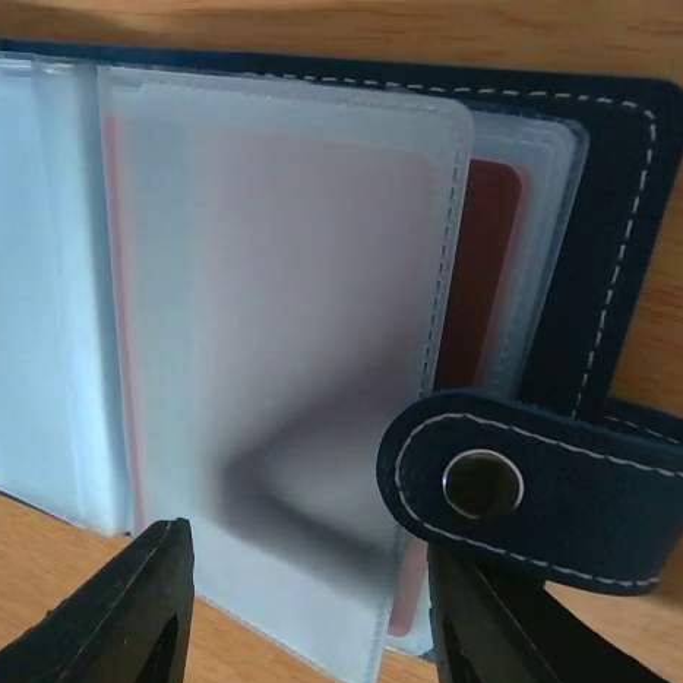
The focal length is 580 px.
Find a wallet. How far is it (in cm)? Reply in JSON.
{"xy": [300, 306], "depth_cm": 8.1}
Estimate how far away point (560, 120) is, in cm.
6.5
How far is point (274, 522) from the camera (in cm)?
9.8
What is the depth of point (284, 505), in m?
0.095
